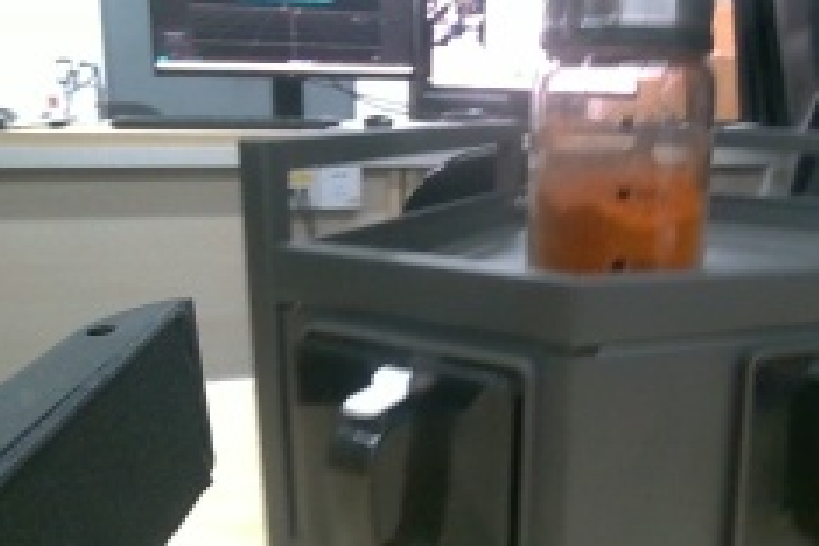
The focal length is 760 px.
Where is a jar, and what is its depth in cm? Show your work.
Location: (621, 131)
Edges: (533, 126), (712, 126)
Apparent span = 712 - 533 = 179 px
Physical span ≈ 5.7 cm
Distance from the camera = focal length · physical span / apparent span = 760 · 5.7 / 179 = 24.2 cm
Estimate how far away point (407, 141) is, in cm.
30.7
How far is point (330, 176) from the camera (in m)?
1.562
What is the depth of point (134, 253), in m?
1.486
